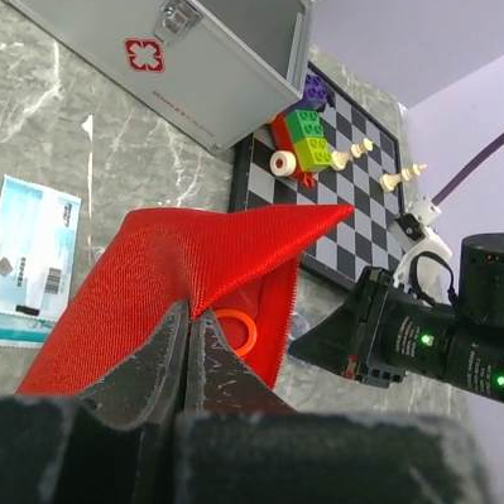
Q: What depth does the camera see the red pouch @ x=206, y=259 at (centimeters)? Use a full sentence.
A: Relative to the camera, the red pouch @ x=206, y=259 sits at a depth of 16.3 centimeters.
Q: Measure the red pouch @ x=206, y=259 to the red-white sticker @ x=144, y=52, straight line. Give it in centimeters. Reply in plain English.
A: Straight-line distance, the red pouch @ x=206, y=259 to the red-white sticker @ x=144, y=52: 32.2 centimeters.
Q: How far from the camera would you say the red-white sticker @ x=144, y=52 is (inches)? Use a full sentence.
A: In camera coordinates, the red-white sticker @ x=144, y=52 has a depth of 16.7 inches.
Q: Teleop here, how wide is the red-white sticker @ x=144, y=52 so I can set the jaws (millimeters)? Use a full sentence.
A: From the image, the width of the red-white sticker @ x=144, y=52 is estimated at 32 millimeters.
